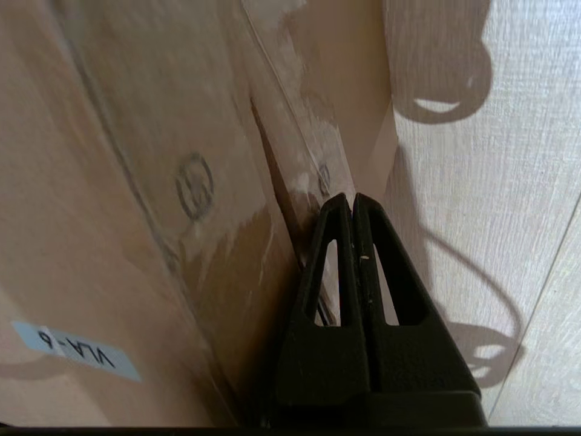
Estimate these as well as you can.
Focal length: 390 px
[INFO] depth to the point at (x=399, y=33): 20.4 centimetres
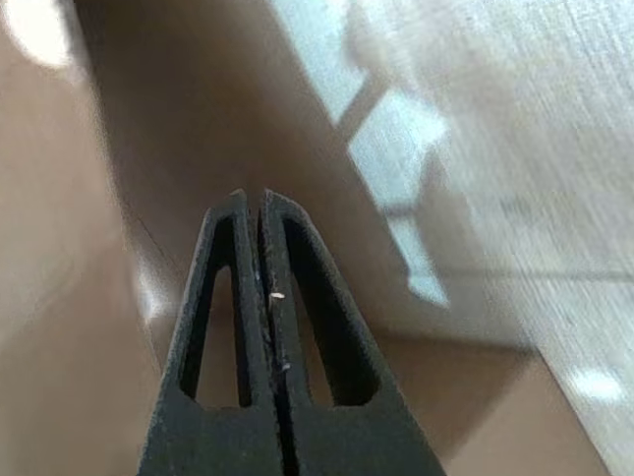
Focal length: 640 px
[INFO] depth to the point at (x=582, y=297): 19.1 centimetres
